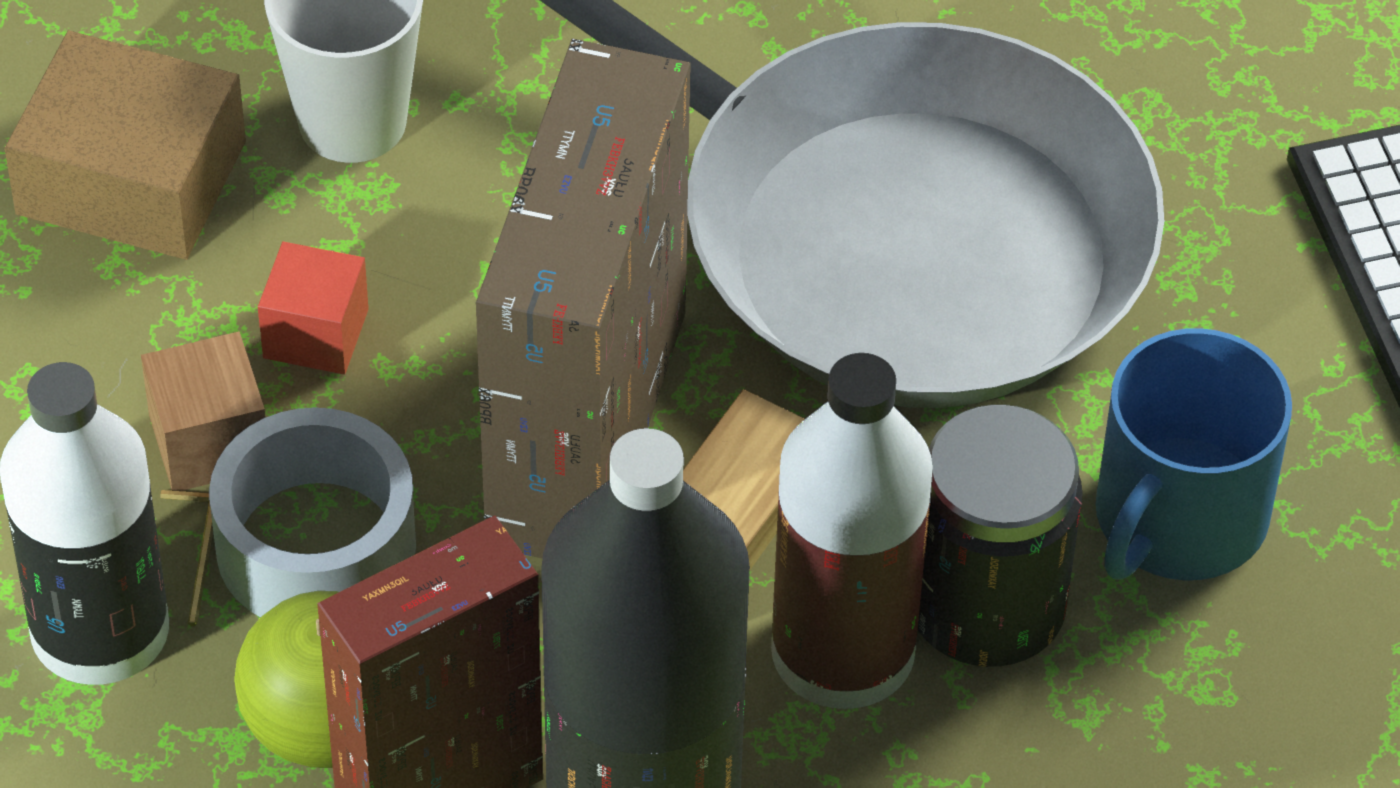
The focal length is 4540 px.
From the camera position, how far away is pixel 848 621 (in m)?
2.094

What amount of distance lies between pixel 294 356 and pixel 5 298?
0.505 feet

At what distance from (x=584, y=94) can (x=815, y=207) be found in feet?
0.786

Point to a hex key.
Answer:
[203, 550]

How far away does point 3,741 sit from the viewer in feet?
7.007

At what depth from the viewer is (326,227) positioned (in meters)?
2.324

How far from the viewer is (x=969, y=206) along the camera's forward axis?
2.333 meters

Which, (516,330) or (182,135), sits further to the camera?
(182,135)

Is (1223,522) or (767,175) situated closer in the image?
(1223,522)

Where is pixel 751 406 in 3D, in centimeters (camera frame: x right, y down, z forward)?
(2.5, 0.6, 222.8)

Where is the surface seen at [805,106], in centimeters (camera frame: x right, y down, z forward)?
(5.5, -14.9, 235.2)

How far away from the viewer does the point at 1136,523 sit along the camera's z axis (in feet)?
7.005

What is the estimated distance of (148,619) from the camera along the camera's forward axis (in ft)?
7.011

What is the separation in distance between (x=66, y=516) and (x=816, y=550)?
339mm

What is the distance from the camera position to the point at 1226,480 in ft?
7.009

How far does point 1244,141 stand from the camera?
2368 millimetres

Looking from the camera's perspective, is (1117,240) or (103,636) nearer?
(103,636)

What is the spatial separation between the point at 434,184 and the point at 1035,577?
16.59 inches
